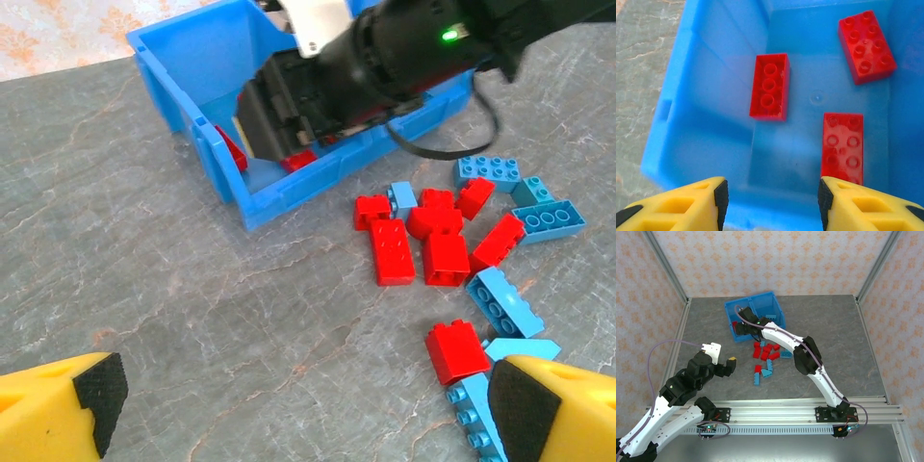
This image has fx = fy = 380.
the red lego at (459, 352) offset from gripper (L/R) ... right: 118 millimeters
forward gap from fingertips along the gripper's pointing direction to the red lego at (459, 352) ... 156 millimeters
